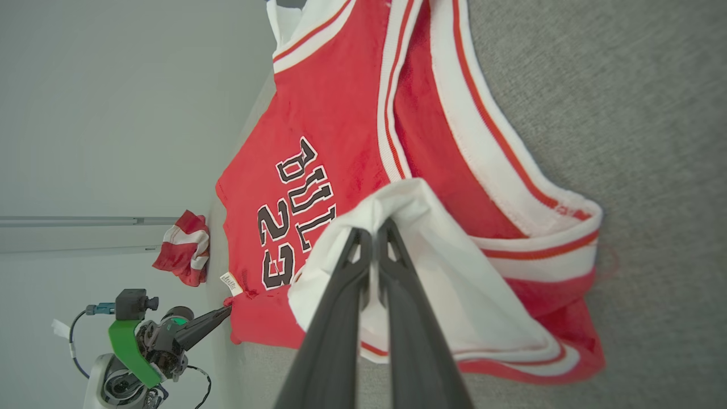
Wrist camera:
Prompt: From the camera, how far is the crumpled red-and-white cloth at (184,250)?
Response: Close to 53.9 cm.

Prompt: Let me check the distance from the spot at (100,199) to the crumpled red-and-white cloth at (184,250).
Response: I get 57.9 cm.

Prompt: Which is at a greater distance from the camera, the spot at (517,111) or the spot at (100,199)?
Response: The spot at (100,199).

